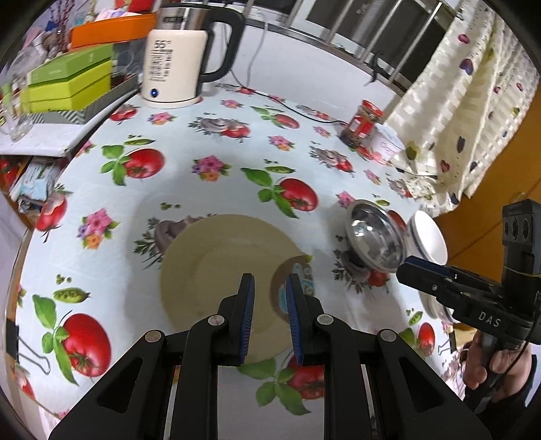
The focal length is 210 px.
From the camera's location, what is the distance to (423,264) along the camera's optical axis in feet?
0.525

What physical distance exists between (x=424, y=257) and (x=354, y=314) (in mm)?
155

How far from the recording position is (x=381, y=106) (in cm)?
62.5

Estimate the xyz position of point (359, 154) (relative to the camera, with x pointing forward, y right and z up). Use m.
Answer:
(0.508, 0.248, 0.199)

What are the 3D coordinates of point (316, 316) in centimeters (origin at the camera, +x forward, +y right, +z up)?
(8.3, 2.1, -3.9)

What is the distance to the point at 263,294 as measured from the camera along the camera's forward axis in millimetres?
198

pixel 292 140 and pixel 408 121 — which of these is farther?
pixel 408 121

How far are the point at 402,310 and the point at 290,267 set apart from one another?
0.733 feet

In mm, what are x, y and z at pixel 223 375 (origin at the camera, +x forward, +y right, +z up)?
(159, -43, -141)

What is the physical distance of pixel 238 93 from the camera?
486mm

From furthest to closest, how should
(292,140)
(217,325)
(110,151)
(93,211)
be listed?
(292,140) → (110,151) → (93,211) → (217,325)

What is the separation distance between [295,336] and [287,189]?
0.872 feet

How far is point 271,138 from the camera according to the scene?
389 millimetres

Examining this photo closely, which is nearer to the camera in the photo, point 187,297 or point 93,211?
point 187,297

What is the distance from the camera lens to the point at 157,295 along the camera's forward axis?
0.179m

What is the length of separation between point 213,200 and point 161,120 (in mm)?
220

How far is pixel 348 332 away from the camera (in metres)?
0.069

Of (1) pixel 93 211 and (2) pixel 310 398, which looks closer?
(2) pixel 310 398

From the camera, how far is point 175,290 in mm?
166

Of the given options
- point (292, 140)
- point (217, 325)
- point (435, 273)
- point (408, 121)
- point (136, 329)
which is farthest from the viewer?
point (408, 121)

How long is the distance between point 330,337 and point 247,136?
373 millimetres

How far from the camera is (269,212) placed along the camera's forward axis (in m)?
0.284

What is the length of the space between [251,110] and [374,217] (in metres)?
0.360
